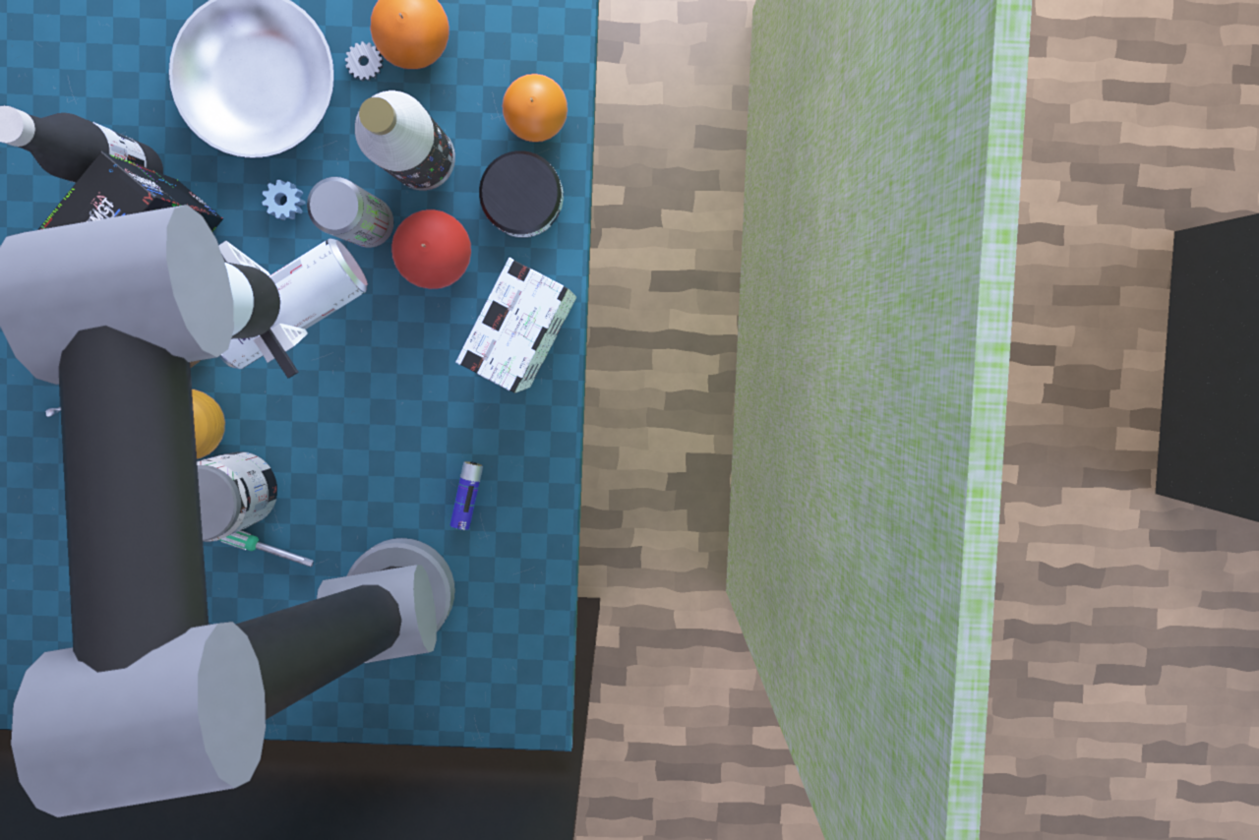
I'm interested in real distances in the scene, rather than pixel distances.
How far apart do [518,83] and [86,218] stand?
423mm

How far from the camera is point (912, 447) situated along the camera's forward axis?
2.428 ft

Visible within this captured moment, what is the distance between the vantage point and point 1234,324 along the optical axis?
5.714 feet

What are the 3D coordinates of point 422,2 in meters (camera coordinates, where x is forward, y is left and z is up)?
(1.033, 0.203, 0.410)

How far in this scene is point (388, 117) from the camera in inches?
35.68

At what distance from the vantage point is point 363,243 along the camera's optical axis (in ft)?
3.51

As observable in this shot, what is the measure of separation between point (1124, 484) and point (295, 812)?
1.60 metres

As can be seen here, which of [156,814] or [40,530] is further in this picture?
[40,530]

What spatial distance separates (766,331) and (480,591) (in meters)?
0.63

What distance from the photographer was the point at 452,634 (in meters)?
1.14

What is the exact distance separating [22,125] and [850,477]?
76.6cm

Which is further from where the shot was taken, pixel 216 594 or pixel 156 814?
pixel 216 594

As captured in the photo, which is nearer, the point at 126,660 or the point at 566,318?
the point at 126,660

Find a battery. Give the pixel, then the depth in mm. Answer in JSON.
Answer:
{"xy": [466, 495], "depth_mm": 1111}

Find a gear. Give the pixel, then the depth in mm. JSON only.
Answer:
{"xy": [357, 57], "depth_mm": 1093}

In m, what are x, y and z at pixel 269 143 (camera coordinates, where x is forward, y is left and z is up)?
(1.089, 0.372, 0.286)

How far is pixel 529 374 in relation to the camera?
1031mm

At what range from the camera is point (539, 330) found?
0.97 m

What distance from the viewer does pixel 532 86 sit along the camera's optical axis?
1.05 meters
